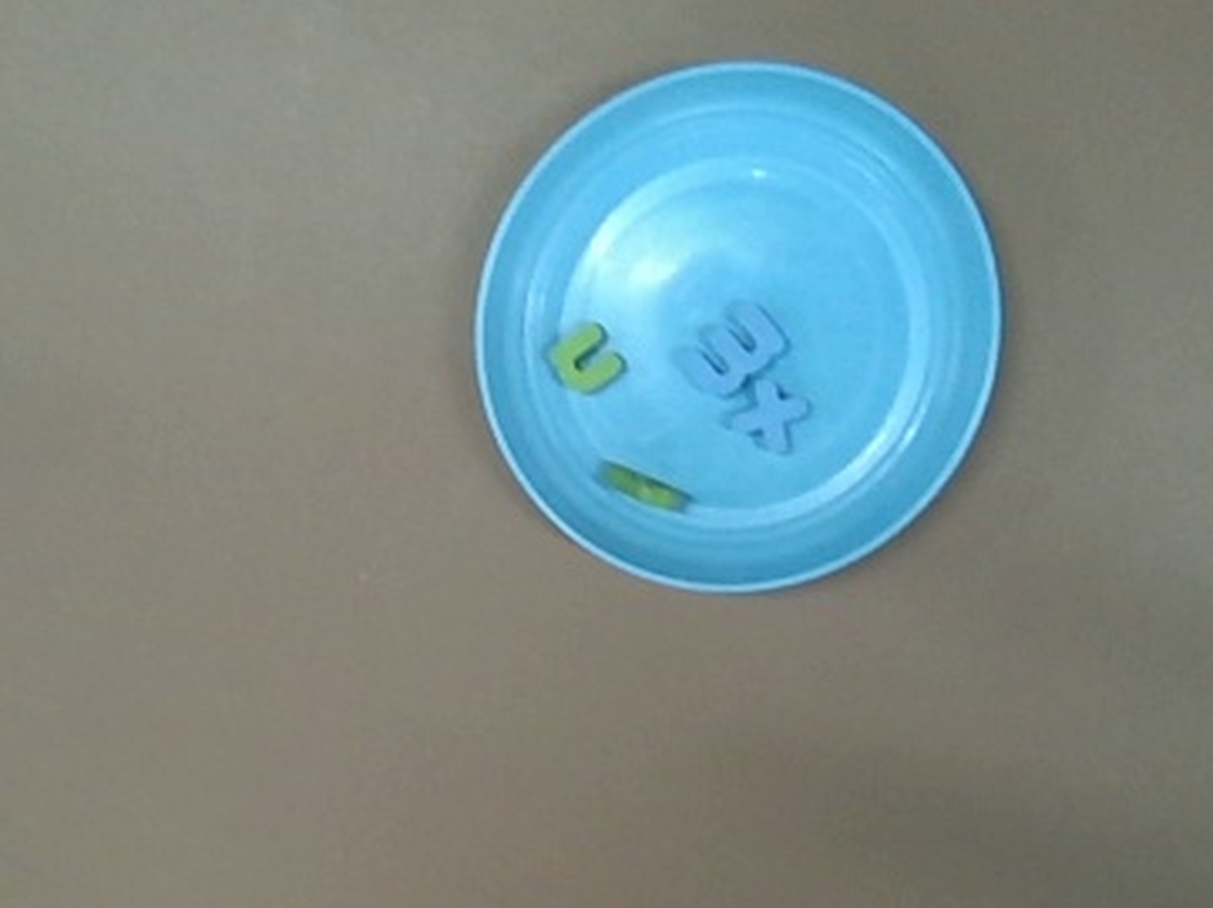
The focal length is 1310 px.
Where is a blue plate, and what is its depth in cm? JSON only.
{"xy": [740, 294], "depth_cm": 51.6}
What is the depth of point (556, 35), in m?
0.513
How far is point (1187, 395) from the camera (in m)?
0.501
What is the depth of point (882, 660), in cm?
54.5
